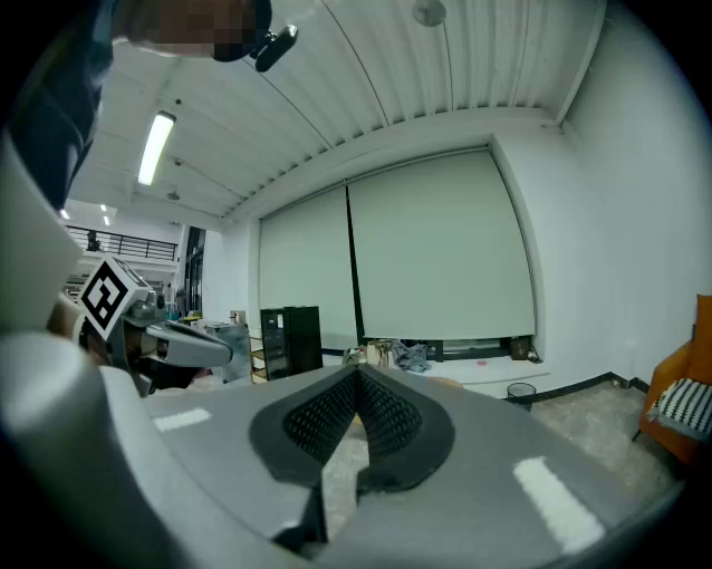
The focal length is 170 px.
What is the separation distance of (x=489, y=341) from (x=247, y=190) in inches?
155.86

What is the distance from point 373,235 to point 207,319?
4.46 m

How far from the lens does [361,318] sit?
1.85 m

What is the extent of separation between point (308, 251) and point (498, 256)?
211.1cm

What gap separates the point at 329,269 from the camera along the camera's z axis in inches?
78.01

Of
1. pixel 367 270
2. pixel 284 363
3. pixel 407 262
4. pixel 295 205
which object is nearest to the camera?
pixel 284 363

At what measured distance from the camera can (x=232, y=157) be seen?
1.52 m

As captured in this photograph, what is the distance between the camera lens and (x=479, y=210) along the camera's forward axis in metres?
1.28

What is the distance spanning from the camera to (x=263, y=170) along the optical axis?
1.89m

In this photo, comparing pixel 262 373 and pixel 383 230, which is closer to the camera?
pixel 383 230

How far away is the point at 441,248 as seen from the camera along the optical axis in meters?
1.45

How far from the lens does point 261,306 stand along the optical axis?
256.8cm

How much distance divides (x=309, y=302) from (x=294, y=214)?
1.34m

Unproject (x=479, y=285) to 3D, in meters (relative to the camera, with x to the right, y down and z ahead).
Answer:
(1.090, 0.011, 1.290)

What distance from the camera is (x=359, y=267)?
1.84m

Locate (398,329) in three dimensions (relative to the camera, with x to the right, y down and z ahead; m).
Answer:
(0.428, 0.453, 1.624)

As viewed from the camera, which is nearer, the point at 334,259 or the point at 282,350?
the point at 282,350

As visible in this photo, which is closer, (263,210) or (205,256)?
(263,210)

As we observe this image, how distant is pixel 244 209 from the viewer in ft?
8.22

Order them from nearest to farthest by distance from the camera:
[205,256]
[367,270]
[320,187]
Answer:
[367,270] → [320,187] → [205,256]

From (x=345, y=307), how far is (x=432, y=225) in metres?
1.25

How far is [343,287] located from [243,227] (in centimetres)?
228.1

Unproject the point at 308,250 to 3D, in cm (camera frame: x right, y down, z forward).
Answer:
(-62.6, -44.8, 214.4)
